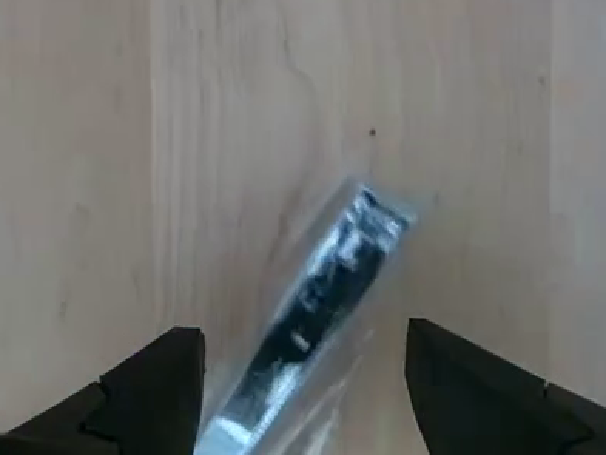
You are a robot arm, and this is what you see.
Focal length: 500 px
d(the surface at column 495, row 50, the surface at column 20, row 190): 0.11 m.
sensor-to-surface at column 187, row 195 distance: 0.11 m.
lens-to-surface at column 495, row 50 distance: 0.11 m.
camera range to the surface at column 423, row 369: 0.10 m.
